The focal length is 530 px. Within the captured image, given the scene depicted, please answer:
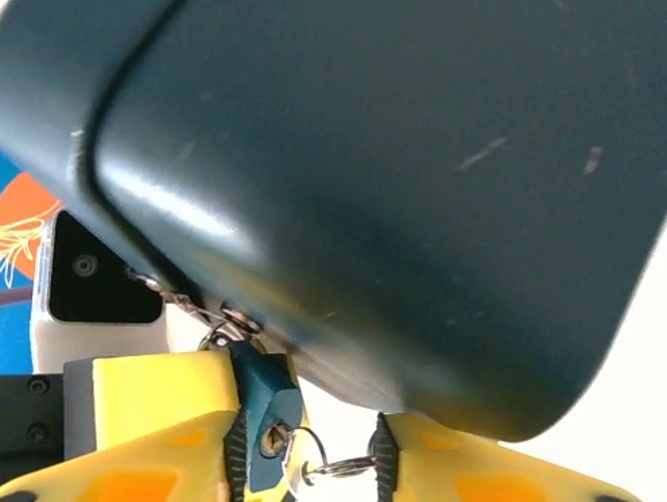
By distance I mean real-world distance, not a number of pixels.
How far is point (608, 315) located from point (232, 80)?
4.6 cm

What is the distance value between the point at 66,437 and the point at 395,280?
0.126 metres

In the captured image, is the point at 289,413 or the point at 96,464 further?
the point at 289,413

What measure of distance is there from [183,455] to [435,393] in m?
0.036

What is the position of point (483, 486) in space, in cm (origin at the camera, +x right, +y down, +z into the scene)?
(2.0, 3.1, 7.0)

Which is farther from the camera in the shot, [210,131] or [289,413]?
[289,413]

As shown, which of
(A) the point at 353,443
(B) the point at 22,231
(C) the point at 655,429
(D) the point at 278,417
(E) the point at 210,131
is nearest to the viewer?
(E) the point at 210,131

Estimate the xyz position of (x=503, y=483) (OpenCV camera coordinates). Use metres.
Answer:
(0.022, 0.031, 0.071)

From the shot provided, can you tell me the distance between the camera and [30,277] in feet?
2.085

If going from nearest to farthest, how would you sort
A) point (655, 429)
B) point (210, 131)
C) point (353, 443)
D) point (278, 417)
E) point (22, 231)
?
1. point (210, 131)
2. point (278, 417)
3. point (655, 429)
4. point (353, 443)
5. point (22, 231)

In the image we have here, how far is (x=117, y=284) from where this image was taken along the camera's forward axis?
0.624 feet

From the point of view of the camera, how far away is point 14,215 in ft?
2.047

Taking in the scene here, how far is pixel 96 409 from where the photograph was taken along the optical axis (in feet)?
0.384

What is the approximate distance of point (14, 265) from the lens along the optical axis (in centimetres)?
62.8

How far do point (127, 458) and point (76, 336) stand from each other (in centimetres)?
12.8

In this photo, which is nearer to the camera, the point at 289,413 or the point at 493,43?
the point at 493,43

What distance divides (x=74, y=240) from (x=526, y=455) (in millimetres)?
165

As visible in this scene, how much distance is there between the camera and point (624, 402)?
181 millimetres

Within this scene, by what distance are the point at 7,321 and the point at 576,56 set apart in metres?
0.722

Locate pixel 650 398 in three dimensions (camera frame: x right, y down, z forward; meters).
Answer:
(0.100, 0.047, 0.172)

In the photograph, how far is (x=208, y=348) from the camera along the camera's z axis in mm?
121

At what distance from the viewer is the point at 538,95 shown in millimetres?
58

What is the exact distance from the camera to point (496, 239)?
0.183ft
